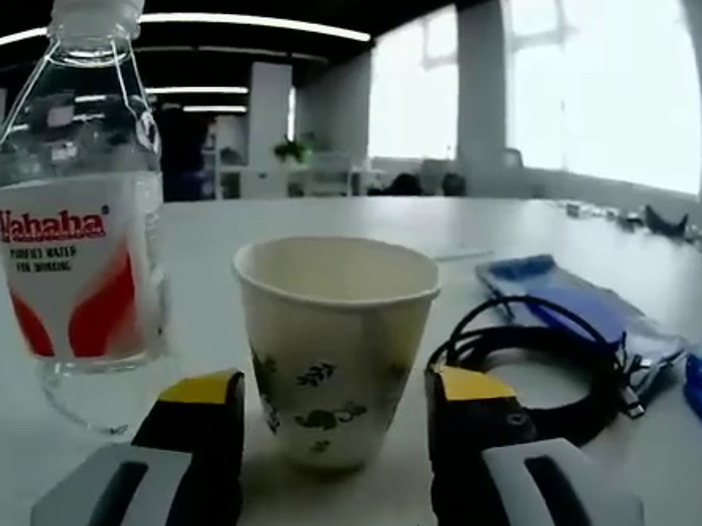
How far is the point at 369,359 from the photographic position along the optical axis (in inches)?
3.59

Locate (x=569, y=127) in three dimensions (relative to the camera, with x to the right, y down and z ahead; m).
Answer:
(1.659, -0.952, 1.962)

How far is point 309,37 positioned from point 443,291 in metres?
5.469

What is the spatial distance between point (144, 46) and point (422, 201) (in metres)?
5.050

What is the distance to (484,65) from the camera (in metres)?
2.518

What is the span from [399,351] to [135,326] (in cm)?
7.4

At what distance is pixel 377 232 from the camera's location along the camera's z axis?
1.752 ft

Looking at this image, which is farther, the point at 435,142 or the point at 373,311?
the point at 435,142

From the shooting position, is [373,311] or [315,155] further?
[315,155]

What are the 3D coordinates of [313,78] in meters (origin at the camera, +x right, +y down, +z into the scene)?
(-0.652, -3.421, 5.538)

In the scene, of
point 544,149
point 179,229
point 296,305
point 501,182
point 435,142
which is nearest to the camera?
point 296,305

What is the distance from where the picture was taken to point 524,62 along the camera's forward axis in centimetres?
215.6

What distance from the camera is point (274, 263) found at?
0.131 meters

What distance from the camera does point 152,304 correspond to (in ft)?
0.264

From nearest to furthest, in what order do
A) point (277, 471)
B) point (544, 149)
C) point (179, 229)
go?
point (277, 471) < point (179, 229) < point (544, 149)

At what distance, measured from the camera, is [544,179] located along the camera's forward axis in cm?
225.2

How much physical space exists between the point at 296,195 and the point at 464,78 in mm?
2028

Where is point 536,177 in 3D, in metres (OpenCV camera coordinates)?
(1.490, -0.637, 2.317)

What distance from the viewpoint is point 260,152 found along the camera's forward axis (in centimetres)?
514.6

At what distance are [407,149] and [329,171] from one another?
1.131 meters

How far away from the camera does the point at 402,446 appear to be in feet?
0.427

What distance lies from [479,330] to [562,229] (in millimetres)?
605

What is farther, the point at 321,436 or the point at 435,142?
the point at 435,142
